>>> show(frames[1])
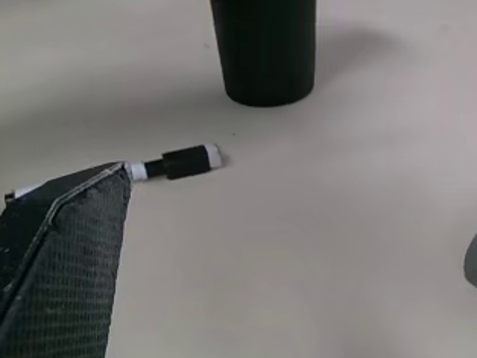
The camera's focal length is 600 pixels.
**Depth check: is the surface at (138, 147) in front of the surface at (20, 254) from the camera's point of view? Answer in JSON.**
{"value": false}

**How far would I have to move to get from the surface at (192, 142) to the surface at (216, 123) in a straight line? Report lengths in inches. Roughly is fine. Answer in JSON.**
{"value_in": 1}

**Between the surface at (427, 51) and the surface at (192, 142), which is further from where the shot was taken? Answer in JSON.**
{"value": "surface at (427, 51)"}

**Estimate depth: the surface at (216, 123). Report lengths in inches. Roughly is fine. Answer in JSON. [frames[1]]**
{"value_in": 15}

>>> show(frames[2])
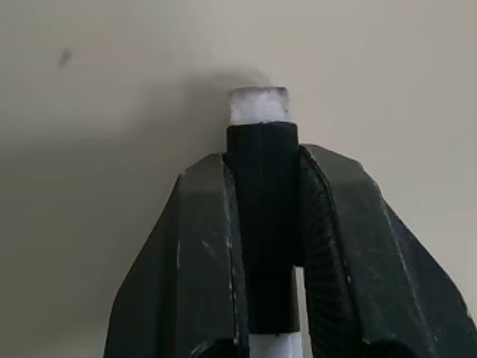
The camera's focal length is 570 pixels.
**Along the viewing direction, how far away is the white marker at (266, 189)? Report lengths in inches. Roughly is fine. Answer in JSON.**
{"value_in": 4}

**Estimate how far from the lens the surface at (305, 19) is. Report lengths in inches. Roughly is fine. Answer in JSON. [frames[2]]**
{"value_in": 5}

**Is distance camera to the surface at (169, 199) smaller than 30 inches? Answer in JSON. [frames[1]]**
{"value": true}

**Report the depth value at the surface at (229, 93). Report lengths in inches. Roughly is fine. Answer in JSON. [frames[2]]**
{"value_in": 4}

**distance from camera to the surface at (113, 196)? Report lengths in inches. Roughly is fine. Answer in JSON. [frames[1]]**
{"value_in": 4}

